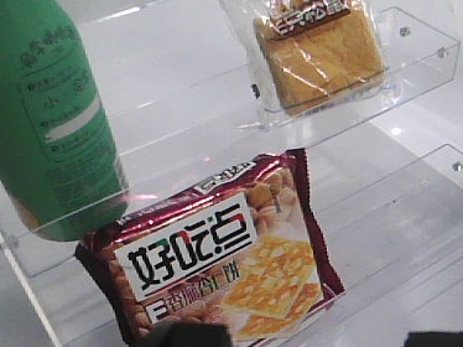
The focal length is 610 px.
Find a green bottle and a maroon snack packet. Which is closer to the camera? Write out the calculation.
Green bottle: at (14, 57), depth: about 28.2 cm
Maroon snack packet: at (228, 252), depth: about 36.1 cm
Comparison: 28.2 < 36.1
Answer: green bottle
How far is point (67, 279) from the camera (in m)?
0.477
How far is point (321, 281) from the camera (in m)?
0.417
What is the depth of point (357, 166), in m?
0.566
